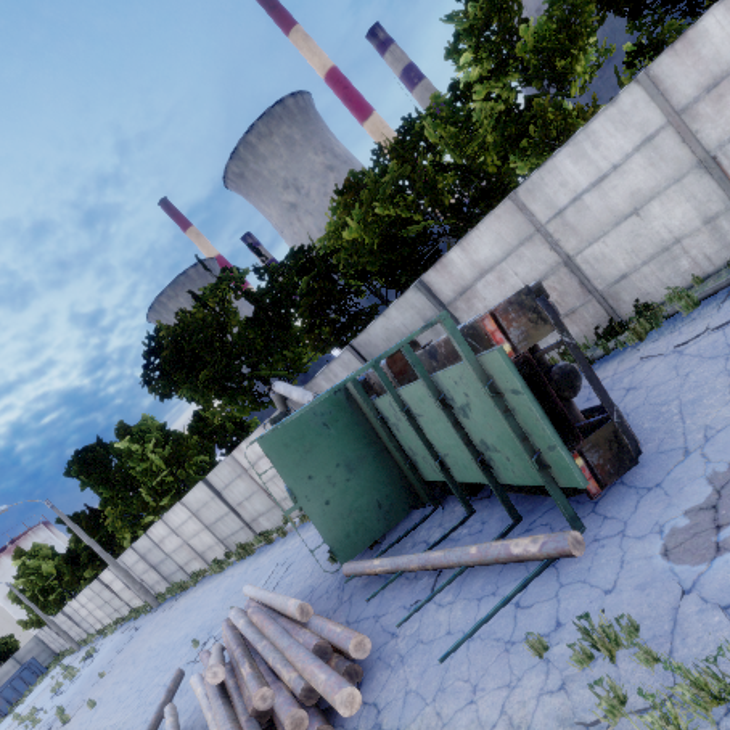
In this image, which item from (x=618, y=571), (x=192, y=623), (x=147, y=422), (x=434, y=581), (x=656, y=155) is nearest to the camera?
(x=618, y=571)

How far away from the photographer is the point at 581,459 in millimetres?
6656

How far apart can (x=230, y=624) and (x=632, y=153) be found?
12.9 m

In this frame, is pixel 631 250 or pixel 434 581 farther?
pixel 631 250

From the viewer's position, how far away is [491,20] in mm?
11608

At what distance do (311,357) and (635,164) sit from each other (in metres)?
14.9

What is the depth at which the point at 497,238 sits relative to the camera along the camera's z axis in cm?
1171

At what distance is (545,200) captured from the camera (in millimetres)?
10871

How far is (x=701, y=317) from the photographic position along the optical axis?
9.15m

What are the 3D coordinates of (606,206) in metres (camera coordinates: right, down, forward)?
(4.66, -2.99, 10.47)

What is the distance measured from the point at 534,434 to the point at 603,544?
1.53 m

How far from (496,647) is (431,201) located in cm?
1170

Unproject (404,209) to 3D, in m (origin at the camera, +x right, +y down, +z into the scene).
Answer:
(0.99, -3.94, 13.92)

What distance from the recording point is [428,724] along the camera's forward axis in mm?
5630

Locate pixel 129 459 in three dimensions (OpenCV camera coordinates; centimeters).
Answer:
(-1287, 523, 2726)

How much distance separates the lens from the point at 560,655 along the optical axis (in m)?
5.11

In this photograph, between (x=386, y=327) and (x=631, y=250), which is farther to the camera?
(x=386, y=327)

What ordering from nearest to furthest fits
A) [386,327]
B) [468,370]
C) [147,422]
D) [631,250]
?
[468,370], [631,250], [386,327], [147,422]

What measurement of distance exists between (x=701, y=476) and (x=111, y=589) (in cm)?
3962

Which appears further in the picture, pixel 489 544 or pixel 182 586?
pixel 182 586

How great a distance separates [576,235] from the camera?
1094cm

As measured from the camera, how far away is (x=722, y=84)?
9.01 m

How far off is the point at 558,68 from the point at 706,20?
10.9ft
